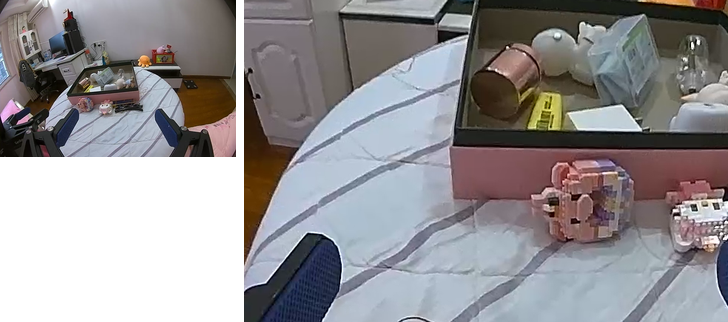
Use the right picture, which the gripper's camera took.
Query: What's the 3D distance the white round toy at [558, 51] to the yellow bar at [544, 111]?
A. 3.5 centimetres
B. 12.8 centimetres
C. 24.3 centimetres
D. 6.7 centimetres
Result: D.
Query: Is the copper cup at [507, 84]'s width under 2 centimetres?
A. No
B. Yes
Result: A.
Query: Measure longest side of the copper cup at [507, 84].
A. 3.3 centimetres
B. 6.8 centimetres
C. 14.0 centimetres
Result: B.
Query: Which is the more faraway one, the small toy pig at [584, 197] or the copper cup at [507, 84]?
A. the small toy pig
B. the copper cup
Result: B.
Query: ok so the shallow pink box at [635, 162] and the white round toy at [558, 51], which one is further away from the camera in this shot
A. the white round toy
B. the shallow pink box
Result: A.
